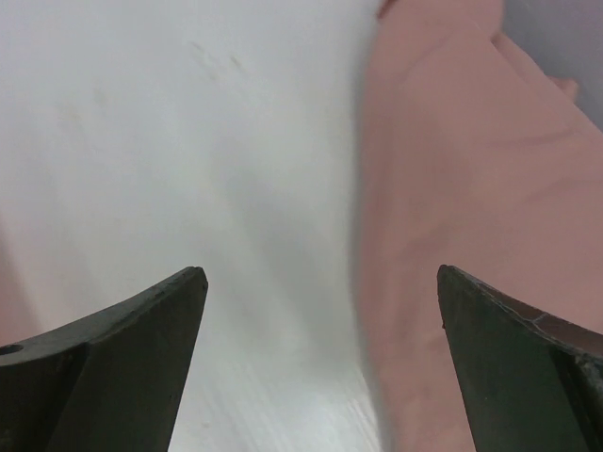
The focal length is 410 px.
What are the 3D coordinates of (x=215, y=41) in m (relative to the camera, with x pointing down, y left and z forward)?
(-0.128, 0.060, 0.286)

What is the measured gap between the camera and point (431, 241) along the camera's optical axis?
0.745 ft

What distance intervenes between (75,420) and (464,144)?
0.222 meters

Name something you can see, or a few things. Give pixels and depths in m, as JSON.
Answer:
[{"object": "pink cloth", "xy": [529, 188], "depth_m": 0.228}]

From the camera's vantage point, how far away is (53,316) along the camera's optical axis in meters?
0.233

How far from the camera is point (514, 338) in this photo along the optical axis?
8.7 cm

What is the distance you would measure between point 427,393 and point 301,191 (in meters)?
0.141

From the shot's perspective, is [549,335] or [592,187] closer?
[549,335]

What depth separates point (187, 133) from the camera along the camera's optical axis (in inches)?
10.55

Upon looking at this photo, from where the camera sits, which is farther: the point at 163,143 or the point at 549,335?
the point at 163,143

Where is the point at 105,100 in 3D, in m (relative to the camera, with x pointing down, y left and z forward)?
(-0.081, 0.125, 0.267)

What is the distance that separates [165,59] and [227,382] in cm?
21.3

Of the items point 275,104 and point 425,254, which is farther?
point 275,104

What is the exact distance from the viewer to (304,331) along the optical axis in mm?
245

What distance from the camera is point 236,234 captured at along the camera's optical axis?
25.5 cm

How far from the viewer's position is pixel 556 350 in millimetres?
72

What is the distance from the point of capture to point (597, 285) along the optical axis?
22.0 cm

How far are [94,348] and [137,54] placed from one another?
0.251 meters
